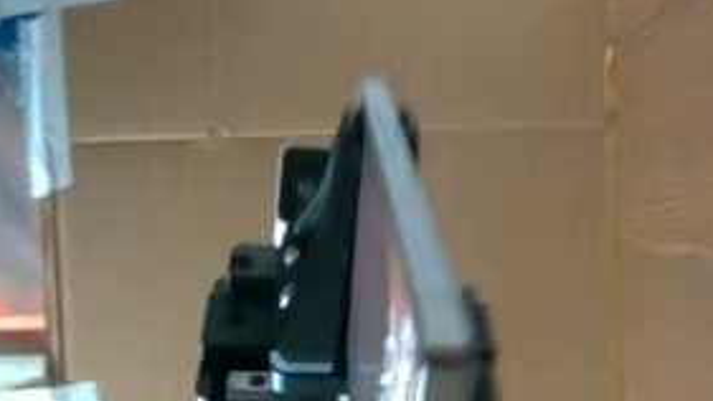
1. Give the depth of point column 59, row 331 relative to the camera. Report lengths in inches.
Depth: 34.7 in.
2. Give the depth of point column 36, row 227 relative to the camera. Report lengths in inches.
Depth: 34.7 in.
3. Give the depth of point column 133, row 163 relative to the camera. Report lengths in inches.
Depth: 34.4 in.
